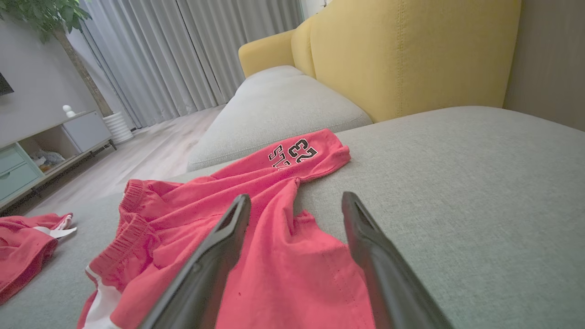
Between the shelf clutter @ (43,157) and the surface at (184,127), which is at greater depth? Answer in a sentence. The surface at (184,127) is more distant.
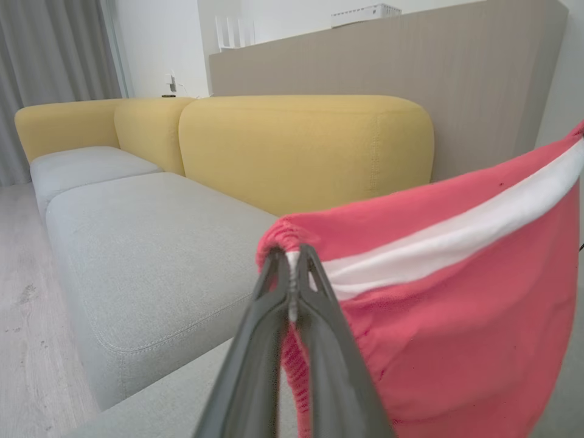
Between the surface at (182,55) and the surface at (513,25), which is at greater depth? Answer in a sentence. The surface at (182,55) is more distant.
